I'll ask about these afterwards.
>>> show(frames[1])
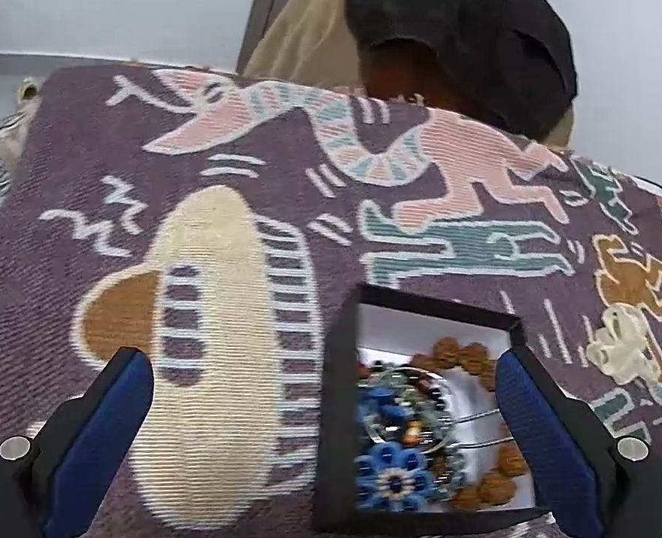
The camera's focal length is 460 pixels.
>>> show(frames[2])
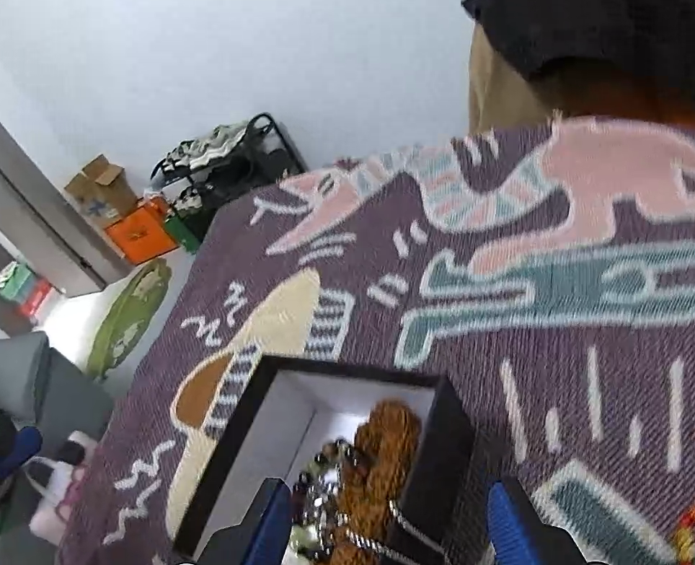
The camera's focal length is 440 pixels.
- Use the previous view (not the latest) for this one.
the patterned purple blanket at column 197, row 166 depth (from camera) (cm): 33
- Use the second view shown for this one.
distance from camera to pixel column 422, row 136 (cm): 171
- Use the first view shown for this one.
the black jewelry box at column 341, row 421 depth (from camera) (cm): 20
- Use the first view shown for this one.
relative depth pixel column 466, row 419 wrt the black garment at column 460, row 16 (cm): -36
